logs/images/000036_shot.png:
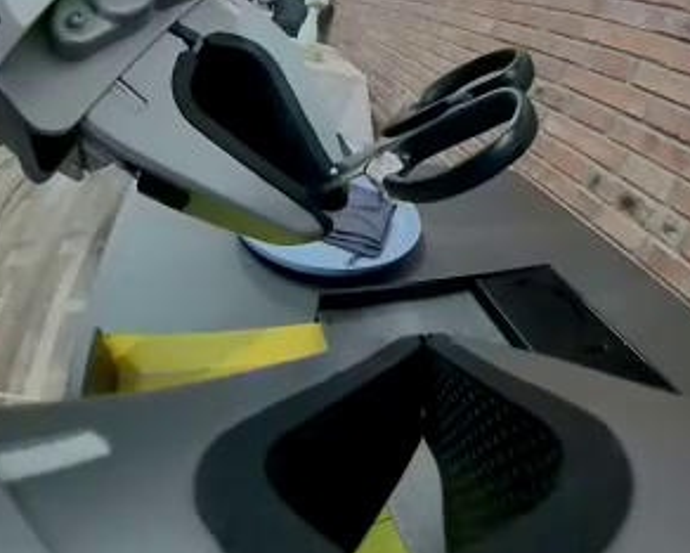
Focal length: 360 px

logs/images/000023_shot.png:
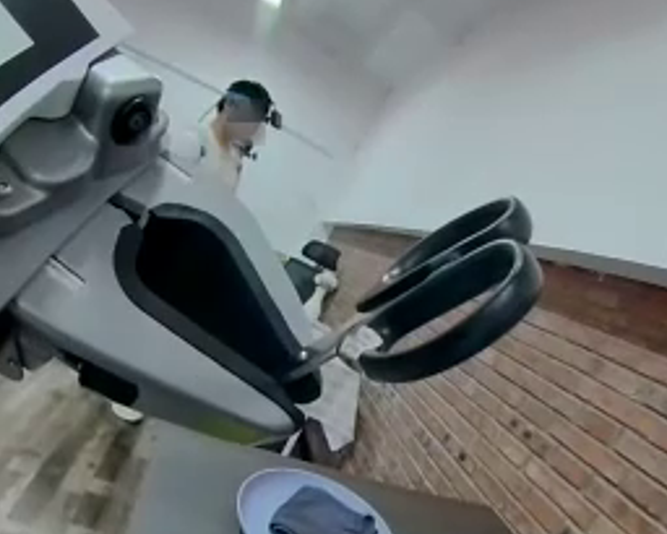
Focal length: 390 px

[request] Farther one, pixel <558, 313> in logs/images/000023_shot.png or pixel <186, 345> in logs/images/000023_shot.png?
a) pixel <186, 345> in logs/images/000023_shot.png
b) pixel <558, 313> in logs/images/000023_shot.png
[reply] b
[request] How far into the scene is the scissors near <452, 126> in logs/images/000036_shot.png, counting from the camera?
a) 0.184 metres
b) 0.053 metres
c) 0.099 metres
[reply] c
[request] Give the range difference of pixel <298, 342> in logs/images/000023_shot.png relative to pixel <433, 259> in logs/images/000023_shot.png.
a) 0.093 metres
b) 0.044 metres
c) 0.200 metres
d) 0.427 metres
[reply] b
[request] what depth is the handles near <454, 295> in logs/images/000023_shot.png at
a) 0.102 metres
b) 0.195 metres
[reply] a
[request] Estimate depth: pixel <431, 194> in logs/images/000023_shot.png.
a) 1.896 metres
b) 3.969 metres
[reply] a
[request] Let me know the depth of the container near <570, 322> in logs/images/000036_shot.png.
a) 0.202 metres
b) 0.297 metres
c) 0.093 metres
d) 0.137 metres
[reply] b
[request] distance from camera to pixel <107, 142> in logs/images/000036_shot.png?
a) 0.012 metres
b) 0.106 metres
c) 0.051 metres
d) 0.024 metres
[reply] b
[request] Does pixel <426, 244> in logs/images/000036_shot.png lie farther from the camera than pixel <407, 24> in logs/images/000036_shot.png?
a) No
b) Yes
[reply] a
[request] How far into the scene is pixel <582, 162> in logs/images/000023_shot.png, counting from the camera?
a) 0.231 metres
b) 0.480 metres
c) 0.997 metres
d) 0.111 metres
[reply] c
